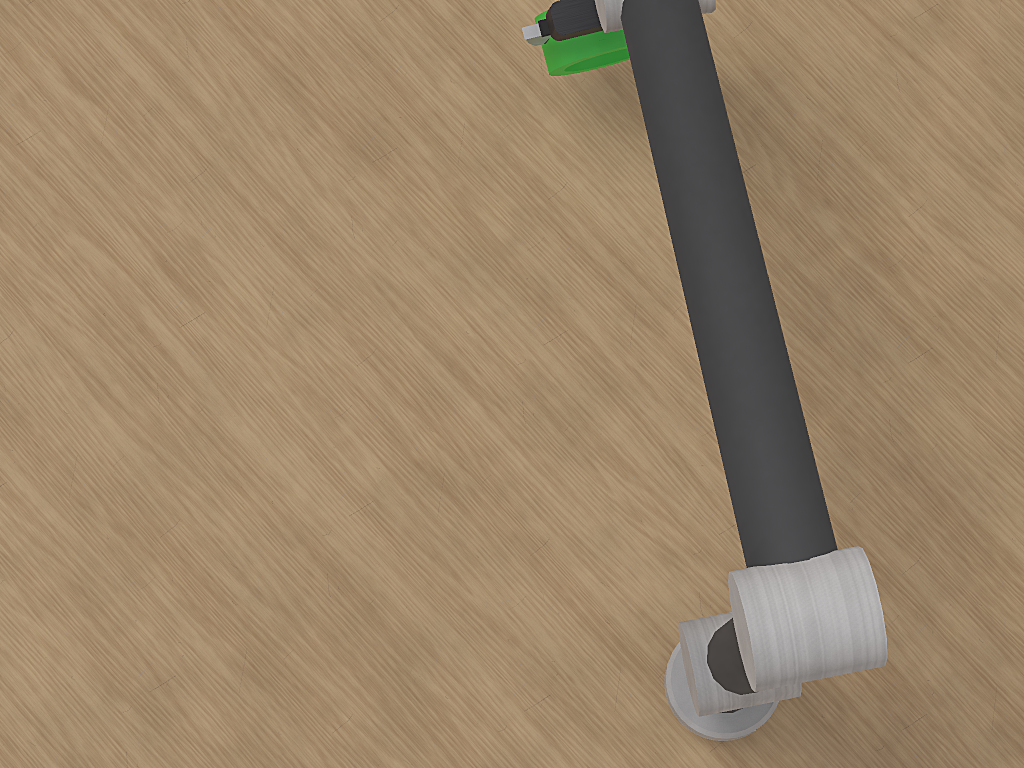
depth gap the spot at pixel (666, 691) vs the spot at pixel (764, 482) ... 0.57 m
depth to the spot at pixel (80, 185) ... 2.29 m
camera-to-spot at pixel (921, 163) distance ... 2.29 m
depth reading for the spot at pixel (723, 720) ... 2.15 m
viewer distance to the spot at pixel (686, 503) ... 2.22 m
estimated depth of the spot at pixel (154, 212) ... 2.28 m
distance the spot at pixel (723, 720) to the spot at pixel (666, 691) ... 0.06 m
